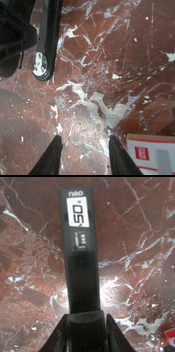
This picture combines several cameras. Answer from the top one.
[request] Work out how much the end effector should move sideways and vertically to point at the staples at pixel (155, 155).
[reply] right 2.3 inches, down 0.2 inches
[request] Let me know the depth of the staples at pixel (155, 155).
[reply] 3.5 inches
